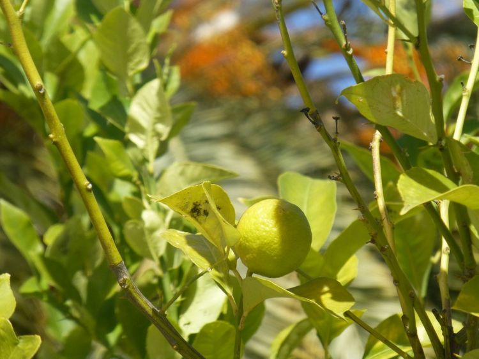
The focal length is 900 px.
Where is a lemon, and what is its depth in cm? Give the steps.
Pixel: (273, 237)
Endpoints: (262, 274), (285, 200)
Apparent size = sqrt((285 - 262)^2 + (274 - 200)^2) = 77 px
Physical size ≈ 5.9 cm
Distance from the camera = focal length * physical size / apparent size = 900 * 5.9 / 77 = 69.0 cm
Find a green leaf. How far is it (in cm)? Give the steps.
Pixel: (303, 293)
Endpoints: (243, 290), (352, 298)
Apparent size = sqrt((352 - 243)^2 + (298 - 290)^2) = 109 px
Physical size ≈ 8.3 cm
Distance from the camera = focal length * physical size / apparent size = 900 * 8.3 / 109 = 68.5 cm
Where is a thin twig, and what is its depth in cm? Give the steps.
Pixel: (377, 335)
Endpoints: (345, 312), (412, 358)
Apparent size = sqrt((412 - 345)^2 + (358 - 312)^2) = 81 px
Physical size ≈ 6.4 cm
Distance from the camera = focal length * physical size / apparent size = 900 * 6.4 / 81 = 71.1 cm
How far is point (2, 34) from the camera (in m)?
0.939
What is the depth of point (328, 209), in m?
0.848
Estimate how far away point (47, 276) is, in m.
0.945
